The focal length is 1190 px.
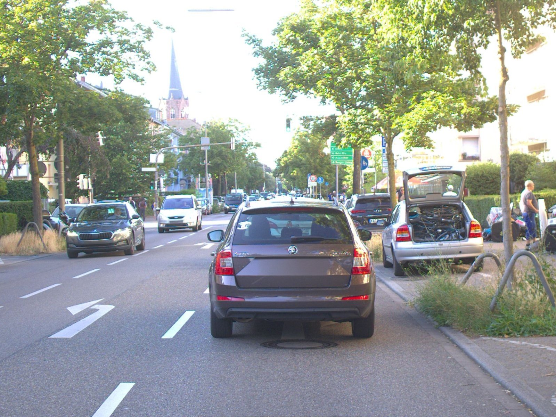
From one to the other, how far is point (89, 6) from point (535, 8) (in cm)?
2442

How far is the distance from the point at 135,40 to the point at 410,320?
2190 centimetres

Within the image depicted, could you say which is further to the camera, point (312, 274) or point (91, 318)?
point (91, 318)

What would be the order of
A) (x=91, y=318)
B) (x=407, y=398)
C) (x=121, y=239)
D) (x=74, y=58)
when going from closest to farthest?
1. (x=407, y=398)
2. (x=91, y=318)
3. (x=121, y=239)
4. (x=74, y=58)

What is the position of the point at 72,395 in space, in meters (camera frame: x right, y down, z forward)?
(-1.58, 1.43, 9.19)

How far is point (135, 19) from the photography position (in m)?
35.9

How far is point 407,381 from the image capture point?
996 cm

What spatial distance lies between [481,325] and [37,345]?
4750mm

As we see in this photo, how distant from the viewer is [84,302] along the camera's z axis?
1749 cm

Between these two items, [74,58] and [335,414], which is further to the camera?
[74,58]

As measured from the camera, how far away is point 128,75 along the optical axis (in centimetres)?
3880

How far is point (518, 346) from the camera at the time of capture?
1177 cm

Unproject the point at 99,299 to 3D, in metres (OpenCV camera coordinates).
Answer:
(-2.67, 1.34, 17.83)

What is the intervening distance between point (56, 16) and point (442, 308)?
22.5m

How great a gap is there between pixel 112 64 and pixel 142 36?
1.63 meters

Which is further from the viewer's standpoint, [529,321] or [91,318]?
[91,318]

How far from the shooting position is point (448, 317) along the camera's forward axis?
13.9 meters

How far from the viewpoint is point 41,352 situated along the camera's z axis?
38.2ft

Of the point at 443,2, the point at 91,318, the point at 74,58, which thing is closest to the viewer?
the point at 443,2

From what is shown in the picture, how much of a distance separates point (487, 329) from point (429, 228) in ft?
31.3

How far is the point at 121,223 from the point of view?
32.7m

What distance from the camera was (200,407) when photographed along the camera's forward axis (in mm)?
8558

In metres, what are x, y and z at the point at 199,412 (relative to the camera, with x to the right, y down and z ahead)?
(-0.55, 1.43, 8.40)
